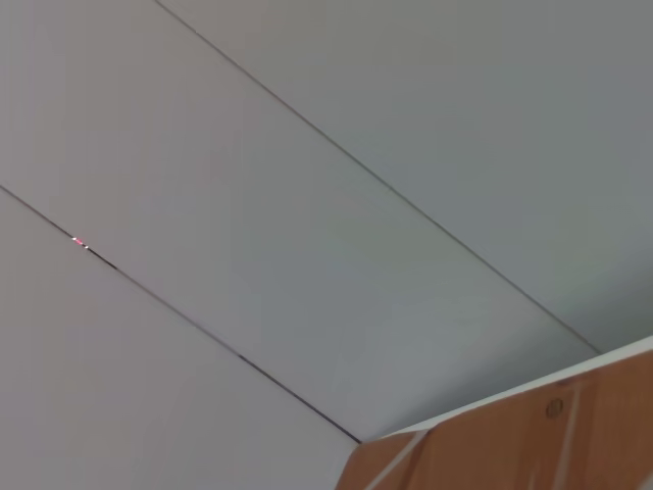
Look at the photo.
> What depth would a depth sensor at the camera report for the surface at (337, 237)?
Around 26.5 inches
> Depth ordering question: the surface at (128, 174) in front of the surface at (157, 426) relative to the camera? Reply YES or NO.
YES
> Quick one: depth of the surface at (349, 370)?
Around 29.0 inches
> Along the viewing direction, how far away is the surface at (126, 80)?
Around 25.2 inches
